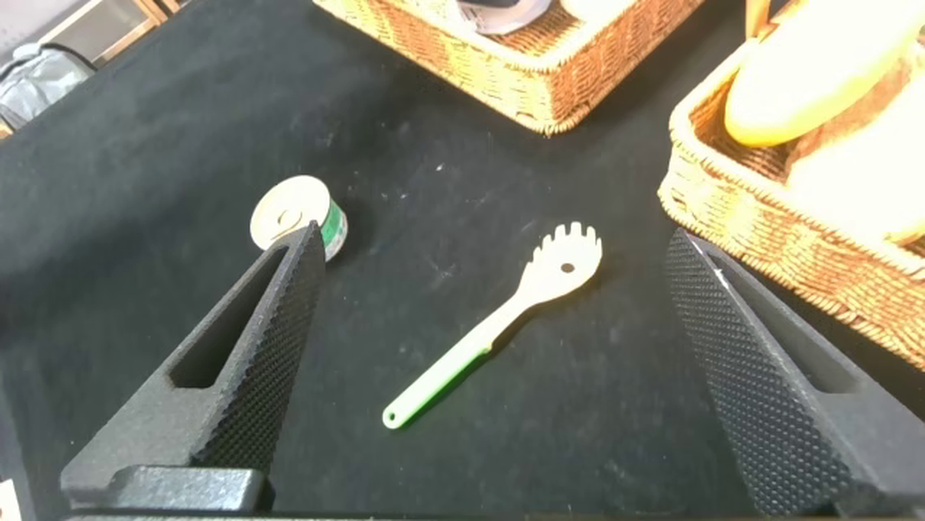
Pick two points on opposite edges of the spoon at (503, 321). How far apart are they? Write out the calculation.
Physical span ≈ 17.7 cm
Edges: (398, 427), (594, 231)
Span in pixels = √((594 − 398)² + (427 − 231)²) = 277 px
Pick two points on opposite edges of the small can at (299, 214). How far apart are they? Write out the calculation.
Physical span ≈ 7.0 cm
Edges: (257, 208), (345, 222)
Span in pixels = √((345 − 257)² + (222 − 208)²) = 89 px
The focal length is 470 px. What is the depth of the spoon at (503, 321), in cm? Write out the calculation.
Distance = focal length × physical span ÷ span in pixels = 470 × 17.7 ÷ 277 = 30.0 cm
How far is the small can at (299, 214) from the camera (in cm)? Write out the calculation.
Distance = focal length × physical span ÷ span in pixels = 470 × 7.0 ÷ 89 = 37.0 cm
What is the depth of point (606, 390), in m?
0.268
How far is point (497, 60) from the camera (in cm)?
33.6
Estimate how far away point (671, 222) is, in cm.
30.5
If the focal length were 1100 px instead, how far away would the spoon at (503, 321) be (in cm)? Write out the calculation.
Distance = focal length × physical span ÷ span in pixels = 1100 × 17.7 ÷ 277 = 70.3 cm
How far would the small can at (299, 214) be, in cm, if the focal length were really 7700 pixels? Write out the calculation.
Distance = focal length × physical span ÷ span in pixels = 7700 × 7.0 ÷ 89 = 605.6 cm
